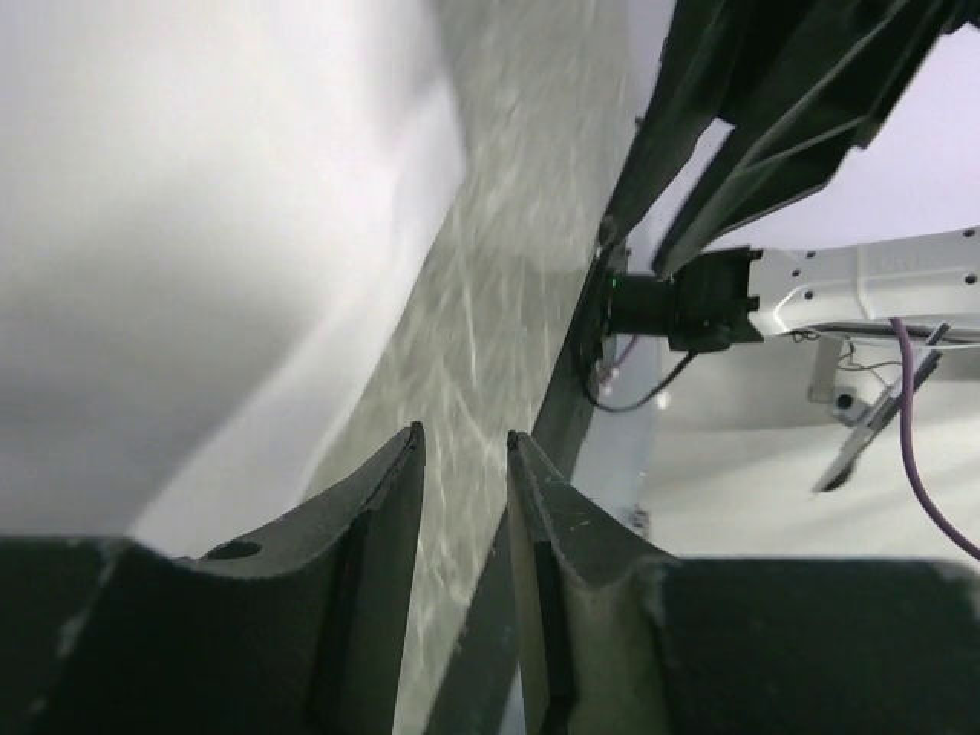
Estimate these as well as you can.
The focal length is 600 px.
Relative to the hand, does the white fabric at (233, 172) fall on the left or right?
left
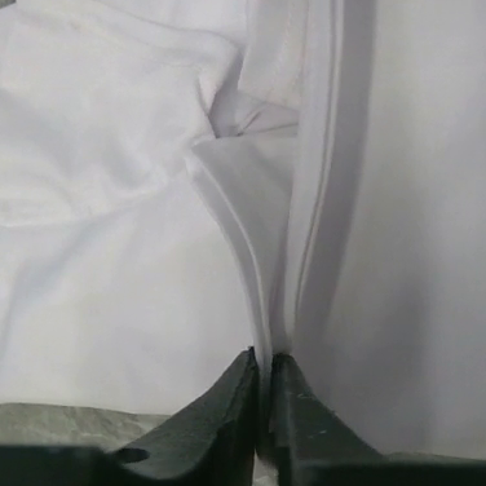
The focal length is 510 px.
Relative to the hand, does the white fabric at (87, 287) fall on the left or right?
left
